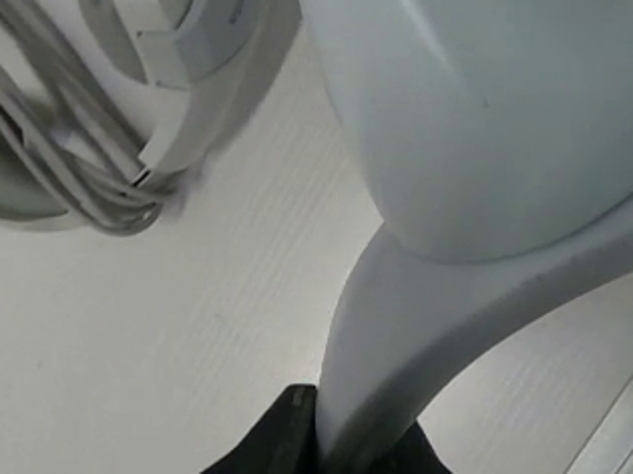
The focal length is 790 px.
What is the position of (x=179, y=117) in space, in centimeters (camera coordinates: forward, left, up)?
(34.1, 5.6, 4.9)

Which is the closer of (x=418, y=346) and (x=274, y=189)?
(x=418, y=346)

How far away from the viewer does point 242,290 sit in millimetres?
398

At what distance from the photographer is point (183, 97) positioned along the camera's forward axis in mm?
335

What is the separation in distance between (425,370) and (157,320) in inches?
13.01

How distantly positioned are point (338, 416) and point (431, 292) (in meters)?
0.03

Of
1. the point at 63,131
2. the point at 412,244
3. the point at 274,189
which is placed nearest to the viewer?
the point at 412,244

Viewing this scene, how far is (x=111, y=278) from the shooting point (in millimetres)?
419

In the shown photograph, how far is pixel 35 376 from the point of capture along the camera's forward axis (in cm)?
43.9

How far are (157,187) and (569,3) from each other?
0.31 metres

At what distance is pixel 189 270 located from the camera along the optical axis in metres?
0.41

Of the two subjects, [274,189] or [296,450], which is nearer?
[296,450]

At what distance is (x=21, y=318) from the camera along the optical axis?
1.437 ft

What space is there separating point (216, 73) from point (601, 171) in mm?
274

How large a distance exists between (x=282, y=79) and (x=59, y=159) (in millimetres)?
108

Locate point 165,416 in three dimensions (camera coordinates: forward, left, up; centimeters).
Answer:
(41.7, 7.9, -9.5)

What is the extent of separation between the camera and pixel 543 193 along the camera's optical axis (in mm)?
82

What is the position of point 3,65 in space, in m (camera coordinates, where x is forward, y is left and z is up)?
(0.426, 0.159, 0.086)

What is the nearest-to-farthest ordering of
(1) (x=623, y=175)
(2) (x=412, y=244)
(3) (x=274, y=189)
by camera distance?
(1) (x=623, y=175), (2) (x=412, y=244), (3) (x=274, y=189)

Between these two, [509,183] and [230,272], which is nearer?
[509,183]

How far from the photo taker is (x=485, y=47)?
7.9cm

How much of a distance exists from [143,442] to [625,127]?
38.6 centimetres

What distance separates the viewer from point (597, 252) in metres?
0.08
